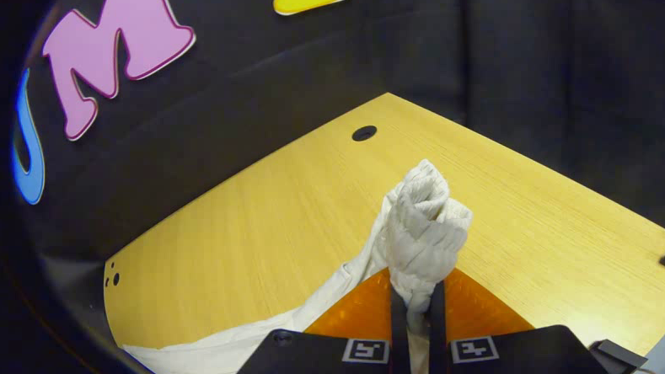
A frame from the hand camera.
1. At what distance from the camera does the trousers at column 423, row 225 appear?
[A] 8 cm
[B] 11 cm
[B]
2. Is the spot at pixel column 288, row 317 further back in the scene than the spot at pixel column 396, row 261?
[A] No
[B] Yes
[B]
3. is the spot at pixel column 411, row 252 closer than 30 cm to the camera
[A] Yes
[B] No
[A]
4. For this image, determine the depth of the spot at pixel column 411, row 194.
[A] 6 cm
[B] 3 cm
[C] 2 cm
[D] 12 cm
[D]
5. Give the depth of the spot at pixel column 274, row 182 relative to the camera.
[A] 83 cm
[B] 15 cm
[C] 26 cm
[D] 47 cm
[D]
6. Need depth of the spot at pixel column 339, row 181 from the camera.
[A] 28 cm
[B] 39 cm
[B]
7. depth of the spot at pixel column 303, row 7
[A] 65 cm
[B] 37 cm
[B]
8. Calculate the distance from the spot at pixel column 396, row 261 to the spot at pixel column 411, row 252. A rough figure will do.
1 cm.
